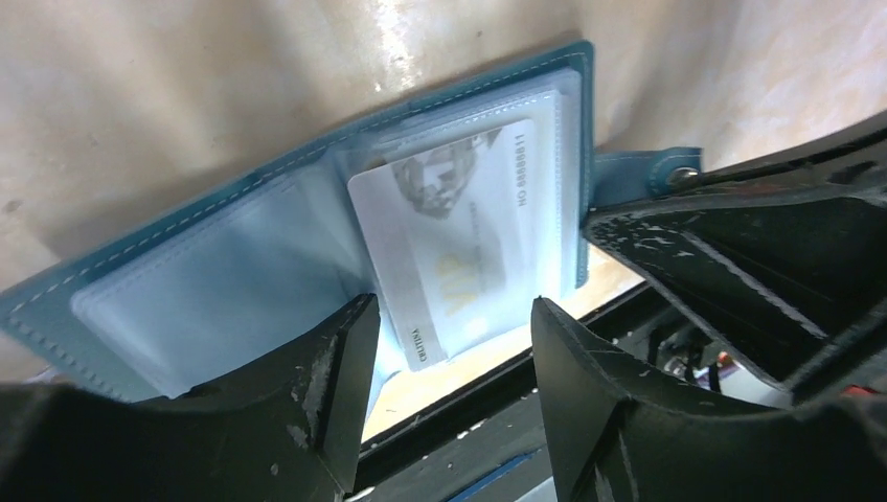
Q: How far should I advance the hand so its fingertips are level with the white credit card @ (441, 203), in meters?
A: 0.018
